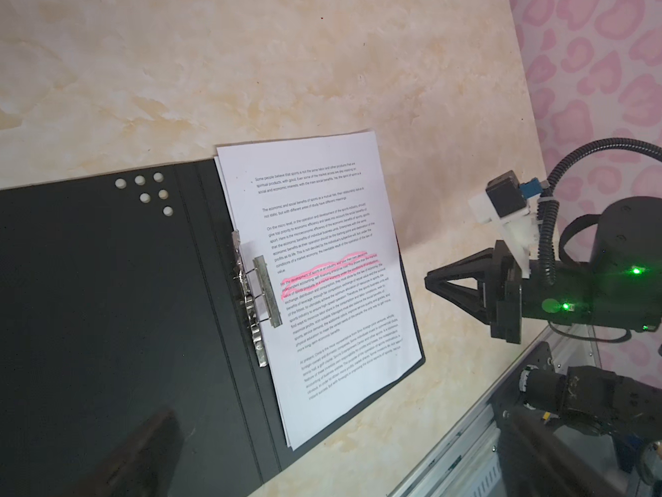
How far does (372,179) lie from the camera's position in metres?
0.444

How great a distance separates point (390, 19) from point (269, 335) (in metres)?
0.445

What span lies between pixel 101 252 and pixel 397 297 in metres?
0.333

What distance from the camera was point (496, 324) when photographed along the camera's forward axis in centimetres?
33.7

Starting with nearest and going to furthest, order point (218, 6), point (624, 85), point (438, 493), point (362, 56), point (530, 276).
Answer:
1. point (530, 276)
2. point (218, 6)
3. point (362, 56)
4. point (438, 493)
5. point (624, 85)

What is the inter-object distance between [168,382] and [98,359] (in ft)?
0.188

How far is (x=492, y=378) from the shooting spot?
22.25 inches

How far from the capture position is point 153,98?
0.311 m

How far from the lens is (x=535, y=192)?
0.303 metres

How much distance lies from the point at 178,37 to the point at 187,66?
1.03 inches

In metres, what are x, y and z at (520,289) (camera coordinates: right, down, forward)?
(0.179, 0.035, 0.313)

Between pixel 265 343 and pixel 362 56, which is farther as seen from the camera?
pixel 362 56

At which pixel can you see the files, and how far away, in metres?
(327, 278), 0.398 metres

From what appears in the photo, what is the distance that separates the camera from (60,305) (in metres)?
0.269

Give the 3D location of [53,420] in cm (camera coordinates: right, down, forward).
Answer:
(-20.8, 12.0, 26.4)

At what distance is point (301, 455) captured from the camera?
37.2cm

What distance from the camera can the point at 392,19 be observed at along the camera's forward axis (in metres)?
0.483

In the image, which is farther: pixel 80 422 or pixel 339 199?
pixel 339 199
